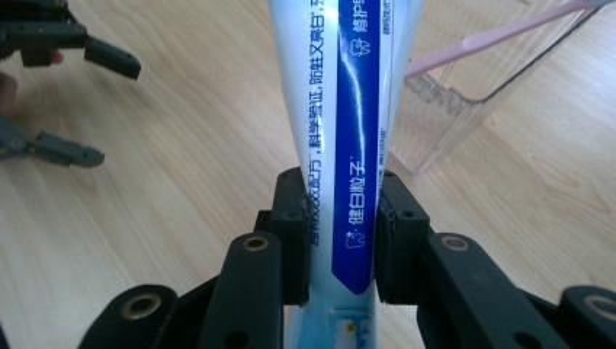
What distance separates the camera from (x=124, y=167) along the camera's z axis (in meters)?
0.268

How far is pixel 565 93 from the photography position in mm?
266

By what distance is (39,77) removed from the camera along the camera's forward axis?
1.024 ft

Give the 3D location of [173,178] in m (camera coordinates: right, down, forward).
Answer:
(-0.111, 0.003, 0.262)

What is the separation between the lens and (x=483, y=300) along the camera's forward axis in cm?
5.3

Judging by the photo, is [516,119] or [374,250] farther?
[516,119]

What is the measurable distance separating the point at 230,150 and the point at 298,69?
201 millimetres

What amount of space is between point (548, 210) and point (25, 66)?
1.328 ft

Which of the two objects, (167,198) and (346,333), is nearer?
(346,333)

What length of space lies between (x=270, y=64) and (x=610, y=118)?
0.290 meters

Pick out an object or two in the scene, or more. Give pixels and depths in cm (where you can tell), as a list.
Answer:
- pink toothbrush (493, 37): 18.4 cm
- clear plastic box (465, 93)

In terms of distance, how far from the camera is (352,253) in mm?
80

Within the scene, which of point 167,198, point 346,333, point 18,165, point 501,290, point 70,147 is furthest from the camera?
point 18,165

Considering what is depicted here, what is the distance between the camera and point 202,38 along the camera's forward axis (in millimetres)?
317

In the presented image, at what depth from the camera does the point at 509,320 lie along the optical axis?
4.9 centimetres

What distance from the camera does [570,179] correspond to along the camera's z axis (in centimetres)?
23.8

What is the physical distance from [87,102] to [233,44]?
0.148 m

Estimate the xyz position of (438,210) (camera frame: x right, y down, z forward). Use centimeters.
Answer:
(9.8, 2.7, 23.7)
